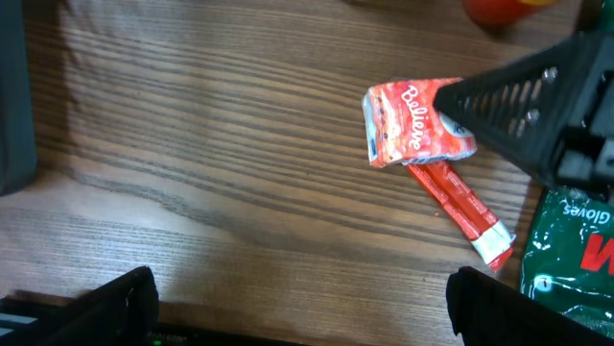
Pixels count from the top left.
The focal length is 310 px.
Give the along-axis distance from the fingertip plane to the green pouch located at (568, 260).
Approx. 0.120 m.
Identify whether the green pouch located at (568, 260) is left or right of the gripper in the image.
Right.
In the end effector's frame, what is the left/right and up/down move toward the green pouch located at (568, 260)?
Right 0.208 m; down 0.098 m.
